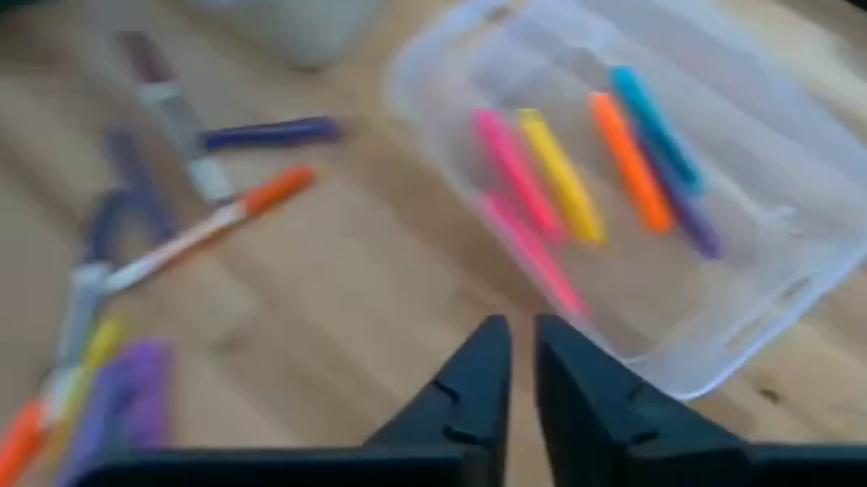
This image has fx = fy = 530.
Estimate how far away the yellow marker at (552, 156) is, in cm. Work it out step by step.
Physical span ≈ 8.8 cm
Edge pixels: (529, 109), (595, 241)
Apparent span = √((595 − 529)² + (241 − 109)²) = 148 px
Depth = focal length × physical span ÷ apparent span = 530 × 8.8 ÷ 148 = 31.5 cm
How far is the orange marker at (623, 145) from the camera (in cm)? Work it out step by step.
Physical span ≈ 8.7 cm
Edge pixels: (599, 93), (664, 232)
Apparent span = √((664 − 599)² + (232 − 93)²) = 153 px
Depth = focal length × physical span ÷ apparent span = 530 × 8.7 ÷ 153 = 30.1 cm
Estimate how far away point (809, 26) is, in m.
0.31
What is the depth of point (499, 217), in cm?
29.3
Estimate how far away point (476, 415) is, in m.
0.07
